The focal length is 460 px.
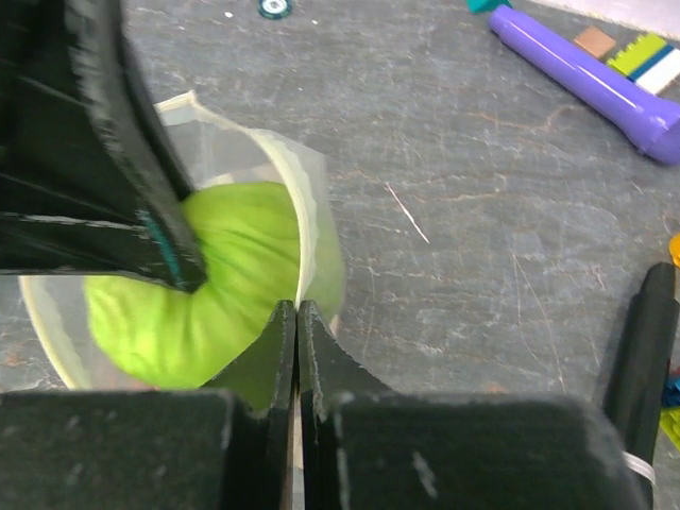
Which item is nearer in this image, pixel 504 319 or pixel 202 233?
pixel 202 233

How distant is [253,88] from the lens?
467mm

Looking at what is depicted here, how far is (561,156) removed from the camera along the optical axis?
45.4 centimetres

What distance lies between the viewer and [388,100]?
47.0 centimetres

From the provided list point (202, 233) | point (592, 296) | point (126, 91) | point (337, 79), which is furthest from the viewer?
point (337, 79)

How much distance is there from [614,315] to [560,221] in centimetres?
9.0

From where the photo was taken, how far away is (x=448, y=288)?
39.6 cm

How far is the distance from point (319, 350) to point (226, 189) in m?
0.081

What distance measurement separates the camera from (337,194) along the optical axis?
423 millimetres

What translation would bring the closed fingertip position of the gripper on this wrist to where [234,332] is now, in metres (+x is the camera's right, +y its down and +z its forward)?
(-0.023, 0.009, 0.007)

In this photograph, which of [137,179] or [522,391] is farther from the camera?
[522,391]

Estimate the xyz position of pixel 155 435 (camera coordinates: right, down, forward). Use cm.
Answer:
(-1.3, 1.3, 3.1)

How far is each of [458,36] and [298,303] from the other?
468 millimetres

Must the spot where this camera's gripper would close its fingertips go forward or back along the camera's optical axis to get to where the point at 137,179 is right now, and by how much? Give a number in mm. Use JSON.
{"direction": "back", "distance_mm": 31}

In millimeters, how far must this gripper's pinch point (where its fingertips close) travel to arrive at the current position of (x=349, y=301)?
239

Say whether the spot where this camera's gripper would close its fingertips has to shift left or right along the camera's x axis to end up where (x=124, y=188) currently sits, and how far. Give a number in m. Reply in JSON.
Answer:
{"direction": "left", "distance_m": 0.045}

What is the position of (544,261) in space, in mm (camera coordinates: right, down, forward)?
(175, 6, 410)

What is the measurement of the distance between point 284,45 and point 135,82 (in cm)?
42.4

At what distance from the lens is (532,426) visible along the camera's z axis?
0.033m

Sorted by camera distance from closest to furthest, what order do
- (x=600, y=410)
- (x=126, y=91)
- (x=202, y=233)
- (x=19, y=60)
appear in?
1. (x=19, y=60)
2. (x=126, y=91)
3. (x=202, y=233)
4. (x=600, y=410)

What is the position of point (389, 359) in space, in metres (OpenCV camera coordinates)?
(0.039, 0.083, 0.369)

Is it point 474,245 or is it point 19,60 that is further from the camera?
point 474,245

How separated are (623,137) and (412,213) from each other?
227 mm

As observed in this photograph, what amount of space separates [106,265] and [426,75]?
42.5 centimetres

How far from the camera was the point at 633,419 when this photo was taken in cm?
33.4

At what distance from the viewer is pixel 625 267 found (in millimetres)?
413

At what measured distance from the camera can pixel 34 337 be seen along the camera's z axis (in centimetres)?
35.8
